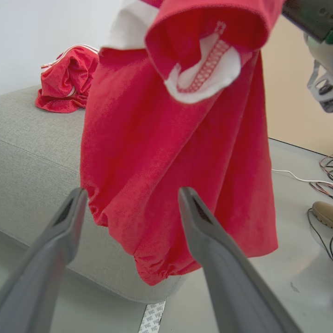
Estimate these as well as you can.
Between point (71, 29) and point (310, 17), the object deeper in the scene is point (71, 29).
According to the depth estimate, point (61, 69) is 39 cm from the camera.
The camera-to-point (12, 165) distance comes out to 36 cm.
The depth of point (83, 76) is 42 cm.
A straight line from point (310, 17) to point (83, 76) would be 38 cm long.
